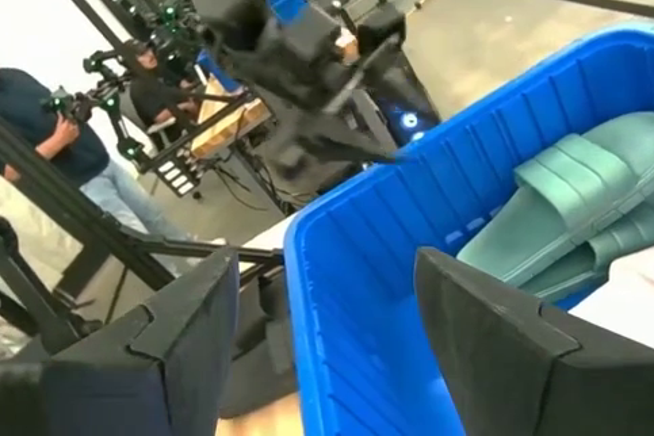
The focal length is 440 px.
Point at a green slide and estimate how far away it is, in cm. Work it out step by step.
Position in the image: (591, 178)
Endpoints: (541, 154), (595, 233)
Apparent span = sqrt((595 - 541)^2 + (233 - 154)^2) = 96 px
Actual span: about 9.8 cm
Depth = focal length * actual span / apparent span = 440 * 9.8 / 96 = 44.9 cm
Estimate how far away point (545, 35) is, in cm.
241.9
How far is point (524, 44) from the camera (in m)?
2.492
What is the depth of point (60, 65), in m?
3.404
